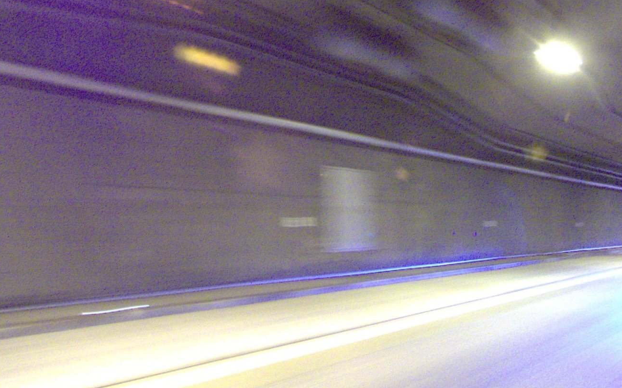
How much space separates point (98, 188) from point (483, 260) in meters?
13.3

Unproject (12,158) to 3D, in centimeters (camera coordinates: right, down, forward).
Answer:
(-441, -52, 665)

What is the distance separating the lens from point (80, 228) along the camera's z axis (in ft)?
24.0

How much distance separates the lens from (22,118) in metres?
6.80

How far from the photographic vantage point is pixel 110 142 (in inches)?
306

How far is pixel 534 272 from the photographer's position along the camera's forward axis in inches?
572

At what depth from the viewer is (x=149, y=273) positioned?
8.09 m

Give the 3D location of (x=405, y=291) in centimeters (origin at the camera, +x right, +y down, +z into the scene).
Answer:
(195, 197, 1011)

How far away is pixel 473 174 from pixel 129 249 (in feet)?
43.3

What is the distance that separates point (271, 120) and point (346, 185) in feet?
10.2

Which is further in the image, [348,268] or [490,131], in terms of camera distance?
[490,131]

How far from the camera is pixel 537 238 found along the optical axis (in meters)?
21.3

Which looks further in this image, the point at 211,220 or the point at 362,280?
the point at 362,280

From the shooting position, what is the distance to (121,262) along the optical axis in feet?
25.4

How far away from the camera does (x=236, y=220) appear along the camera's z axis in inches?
381

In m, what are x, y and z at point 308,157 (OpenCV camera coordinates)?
(-0.08, -0.83, 11.35)

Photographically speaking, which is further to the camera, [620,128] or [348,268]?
[620,128]

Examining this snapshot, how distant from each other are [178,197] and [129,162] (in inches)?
43.6

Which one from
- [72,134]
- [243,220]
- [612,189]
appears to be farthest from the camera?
[612,189]

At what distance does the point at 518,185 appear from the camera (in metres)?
20.3

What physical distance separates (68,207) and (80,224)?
0.33 m

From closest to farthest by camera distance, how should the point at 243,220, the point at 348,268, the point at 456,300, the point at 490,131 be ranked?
the point at 456,300 → the point at 243,220 → the point at 348,268 → the point at 490,131

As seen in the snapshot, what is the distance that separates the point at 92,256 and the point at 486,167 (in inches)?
585
